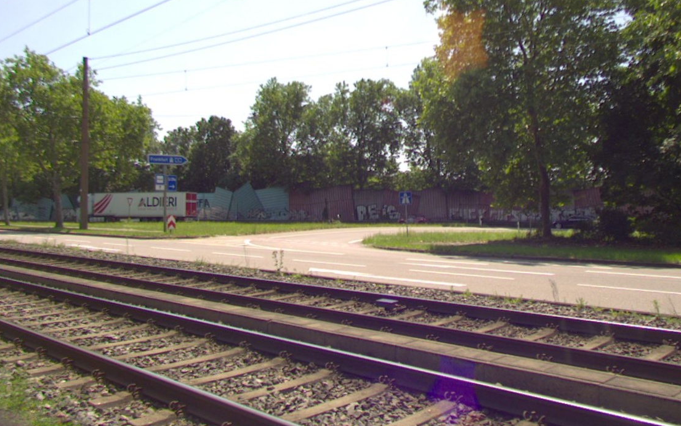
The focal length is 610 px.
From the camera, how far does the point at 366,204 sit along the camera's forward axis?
248 feet

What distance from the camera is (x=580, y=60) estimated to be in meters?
26.6

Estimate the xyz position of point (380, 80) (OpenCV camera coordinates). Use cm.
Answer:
(501, -1594, 7549)

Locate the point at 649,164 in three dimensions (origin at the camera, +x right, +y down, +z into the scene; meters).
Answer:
(13.04, -2.00, 24.98)

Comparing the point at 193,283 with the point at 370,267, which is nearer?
the point at 193,283

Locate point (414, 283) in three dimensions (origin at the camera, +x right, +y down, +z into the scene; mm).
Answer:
(1434, 1307, 11724)

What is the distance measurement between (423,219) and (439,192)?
5973 millimetres

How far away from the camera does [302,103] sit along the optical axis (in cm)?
7640

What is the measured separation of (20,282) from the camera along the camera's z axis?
1159 cm

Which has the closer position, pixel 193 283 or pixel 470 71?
pixel 193 283

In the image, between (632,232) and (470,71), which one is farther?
(632,232)

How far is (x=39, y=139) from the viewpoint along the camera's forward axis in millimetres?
50337

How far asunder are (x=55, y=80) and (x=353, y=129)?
34366mm

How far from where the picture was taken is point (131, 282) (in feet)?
38.7

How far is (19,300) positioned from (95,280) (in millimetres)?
2620

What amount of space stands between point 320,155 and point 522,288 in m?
67.4

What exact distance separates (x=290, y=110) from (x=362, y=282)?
6765cm

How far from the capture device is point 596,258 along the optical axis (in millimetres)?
18791

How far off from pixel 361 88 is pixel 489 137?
167 feet

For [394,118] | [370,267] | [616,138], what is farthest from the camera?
[394,118]

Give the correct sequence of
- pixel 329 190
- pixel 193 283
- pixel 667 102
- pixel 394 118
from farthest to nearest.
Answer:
pixel 329 190 → pixel 394 118 → pixel 667 102 → pixel 193 283

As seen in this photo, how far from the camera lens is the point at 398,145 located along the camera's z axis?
72.0m

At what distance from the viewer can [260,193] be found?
80510 mm
